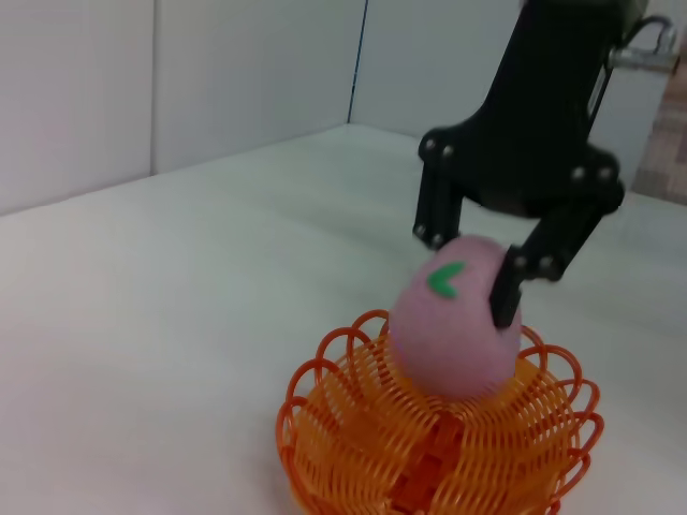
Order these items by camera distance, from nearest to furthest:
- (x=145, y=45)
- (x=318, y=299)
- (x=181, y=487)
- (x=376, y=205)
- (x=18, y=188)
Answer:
(x=181, y=487) < (x=318, y=299) < (x=18, y=188) < (x=145, y=45) < (x=376, y=205)

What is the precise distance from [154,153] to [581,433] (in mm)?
430

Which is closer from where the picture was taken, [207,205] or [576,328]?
[576,328]

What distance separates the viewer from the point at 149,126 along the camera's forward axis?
580 mm

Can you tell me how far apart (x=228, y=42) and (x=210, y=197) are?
163 mm

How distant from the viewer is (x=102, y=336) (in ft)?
1.179

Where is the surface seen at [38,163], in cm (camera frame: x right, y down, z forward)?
(-22.3, -7.3, 49.6)

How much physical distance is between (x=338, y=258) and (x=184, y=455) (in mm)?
237

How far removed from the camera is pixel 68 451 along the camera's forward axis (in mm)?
279

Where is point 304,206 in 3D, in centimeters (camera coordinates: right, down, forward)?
(-2.8, -4.9, 58.7)

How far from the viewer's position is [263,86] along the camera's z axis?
69.9cm

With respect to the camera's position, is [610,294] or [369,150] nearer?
[610,294]

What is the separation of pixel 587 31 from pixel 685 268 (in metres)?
0.399

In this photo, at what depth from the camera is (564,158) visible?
0.807 feet

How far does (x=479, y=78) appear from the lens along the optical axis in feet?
2.657

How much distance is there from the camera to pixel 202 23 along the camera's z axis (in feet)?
1.941

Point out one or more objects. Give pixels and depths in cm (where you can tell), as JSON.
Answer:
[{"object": "basket", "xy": [344, 430], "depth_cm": 29.0}, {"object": "peach", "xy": [452, 333]}, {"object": "pale wall", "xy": [160, 98], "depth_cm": 57.9}]

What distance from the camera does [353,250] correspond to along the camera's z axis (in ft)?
1.679
